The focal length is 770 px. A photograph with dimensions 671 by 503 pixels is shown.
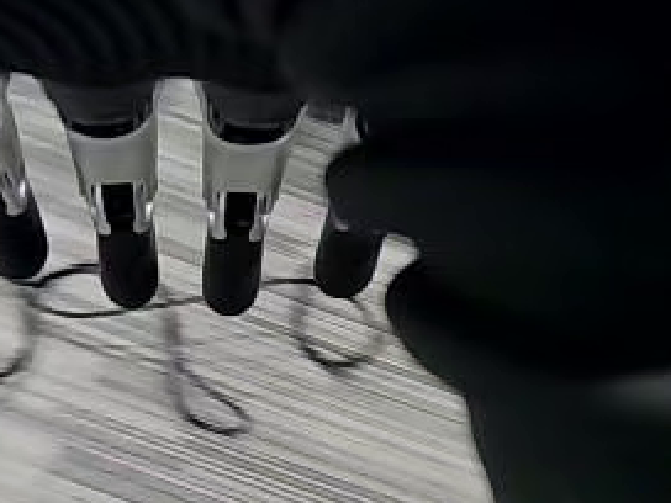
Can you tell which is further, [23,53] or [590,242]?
[23,53]

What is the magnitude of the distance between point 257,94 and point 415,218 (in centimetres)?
4.9

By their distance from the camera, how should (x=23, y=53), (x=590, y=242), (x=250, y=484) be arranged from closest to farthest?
(x=590, y=242) < (x=23, y=53) < (x=250, y=484)

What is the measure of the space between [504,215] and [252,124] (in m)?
0.082

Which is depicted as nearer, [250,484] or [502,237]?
[502,237]

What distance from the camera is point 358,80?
0.211 feet

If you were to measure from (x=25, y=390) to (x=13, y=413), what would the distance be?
0.030 metres

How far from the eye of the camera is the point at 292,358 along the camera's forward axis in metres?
0.874

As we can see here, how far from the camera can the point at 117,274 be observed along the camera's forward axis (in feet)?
0.614

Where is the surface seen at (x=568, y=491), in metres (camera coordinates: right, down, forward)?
(0.018, 0.019, 0.062)

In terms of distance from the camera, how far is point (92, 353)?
81.3 cm

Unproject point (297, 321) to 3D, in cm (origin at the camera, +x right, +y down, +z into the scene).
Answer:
(-4.5, 8.3, 91.7)

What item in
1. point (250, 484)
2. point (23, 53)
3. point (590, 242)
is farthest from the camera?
point (250, 484)

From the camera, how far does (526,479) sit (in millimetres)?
65

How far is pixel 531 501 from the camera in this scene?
0.066m

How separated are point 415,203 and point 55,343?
814 millimetres

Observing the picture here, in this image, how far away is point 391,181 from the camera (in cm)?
6.7

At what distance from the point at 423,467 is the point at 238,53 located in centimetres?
79.5

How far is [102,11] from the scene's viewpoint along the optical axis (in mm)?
71

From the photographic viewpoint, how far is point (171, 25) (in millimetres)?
73

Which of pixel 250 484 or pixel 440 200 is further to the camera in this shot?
pixel 250 484

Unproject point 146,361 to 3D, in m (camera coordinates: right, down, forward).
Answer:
(-0.206, 0.119, 0.822)
